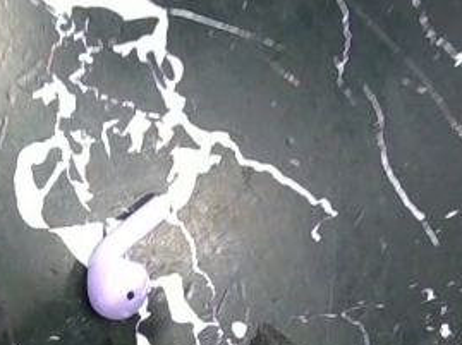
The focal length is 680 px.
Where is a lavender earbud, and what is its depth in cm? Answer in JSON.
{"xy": [117, 280], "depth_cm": 16.3}
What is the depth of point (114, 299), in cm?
16.3
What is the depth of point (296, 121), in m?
0.184
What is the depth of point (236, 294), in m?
0.182
